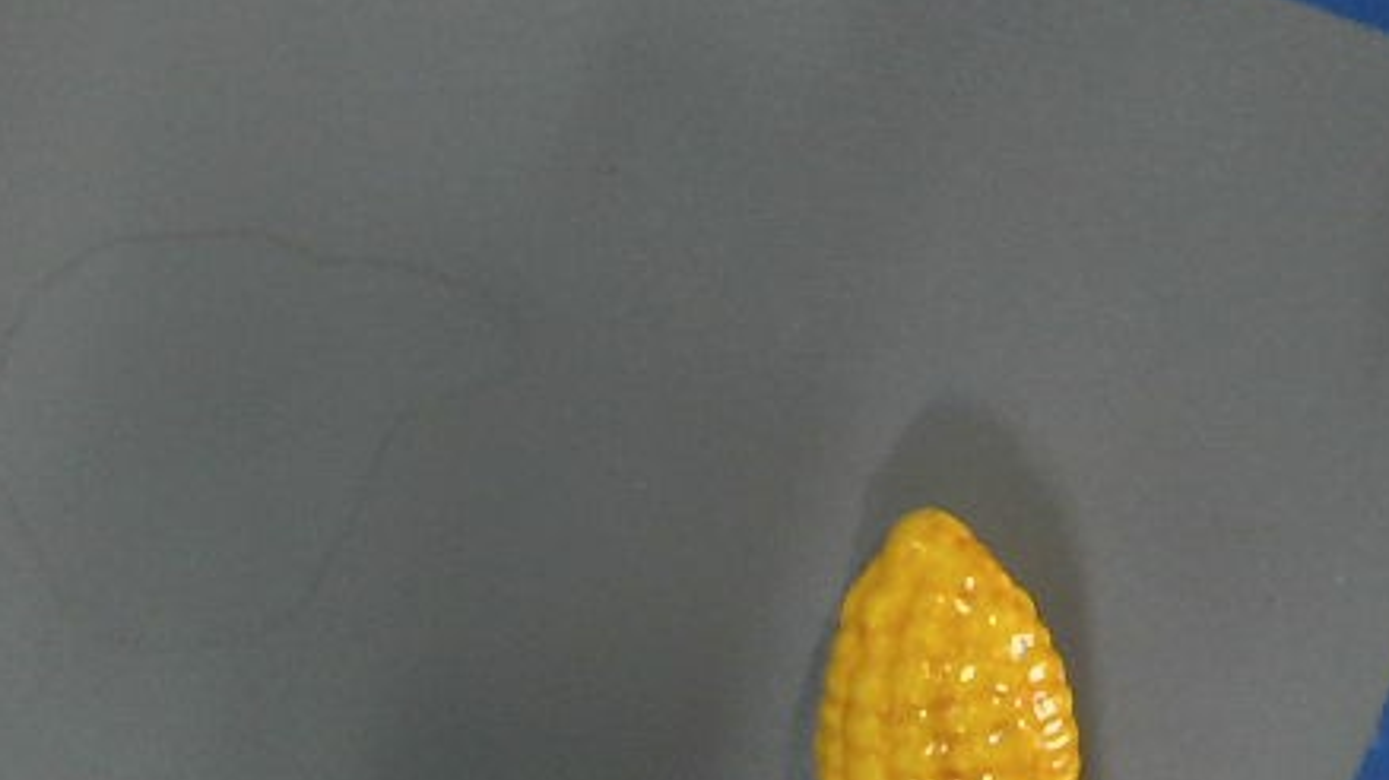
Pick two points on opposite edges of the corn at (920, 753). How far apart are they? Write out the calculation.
Actual size ≈ 3.6 cm
Endpoints: (820, 762), (1075, 740)
Apparent size = √((1075 - 820)² + (762 - 740)²) = 256 px
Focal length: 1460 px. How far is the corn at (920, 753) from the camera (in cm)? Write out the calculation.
Depth = focal length · actual size / apparent size = 1460 · 3.6 / 256 = 20.5 cm
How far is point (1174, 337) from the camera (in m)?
0.23
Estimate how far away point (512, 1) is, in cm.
22.2
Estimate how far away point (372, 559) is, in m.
0.23
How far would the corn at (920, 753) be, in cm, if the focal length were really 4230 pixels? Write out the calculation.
Depth = focal length · actual size / apparent size = 4230 · 3.6 / 256 = 59.5 cm
